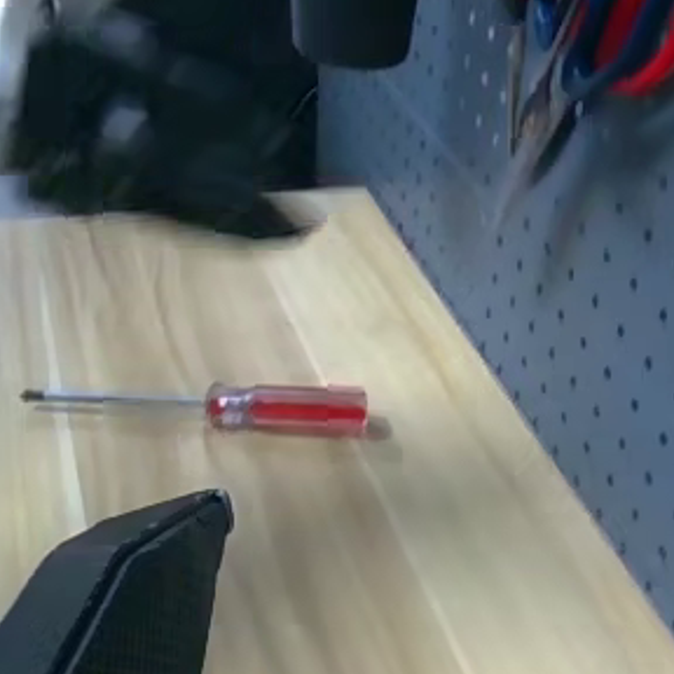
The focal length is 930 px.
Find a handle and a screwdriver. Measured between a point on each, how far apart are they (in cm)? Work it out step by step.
Handle: pixel (588, 76), depth ≈ 35.4 cm
Screwdriver: pixel (333, 413), depth ≈ 47.9 cm
Difference across the image ≈ 17.1 cm
Depth difference = 47.9 - 35.4 = 12.5 cm
Total distance = √(difference across the image² + depth difference²) = √(17.1² + 12.5²) = 21.2 cm
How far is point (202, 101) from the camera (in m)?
0.320
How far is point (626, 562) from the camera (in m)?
0.441
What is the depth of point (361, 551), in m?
0.429
